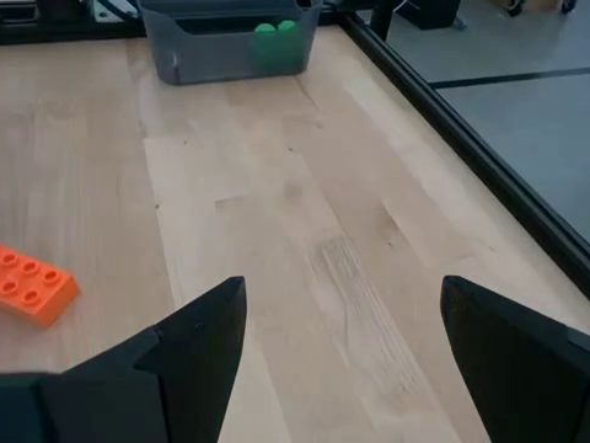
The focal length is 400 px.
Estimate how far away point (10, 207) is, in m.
0.301
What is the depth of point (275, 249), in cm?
30.3
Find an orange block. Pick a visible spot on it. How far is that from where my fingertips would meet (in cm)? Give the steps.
Where the fingertips would meet: pixel (341, 293), depth ~ 10.9 cm
Orange block: pixel (3, 276), depth ~ 24.3 cm
Forward = object depth - fingertip depth = 24.3 - 10.9 = 13.4 cm
Right of the fingertips ~ -19.6 cm
Down from the fingertips ~ 1.3 cm
Straight-line distance = sqrt(forward**2 + right**2 + down**2) = sqrt(13.4**2 + (-19.6)**2 + 1.3**2) = 23.8 cm
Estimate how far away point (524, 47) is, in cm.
249.9
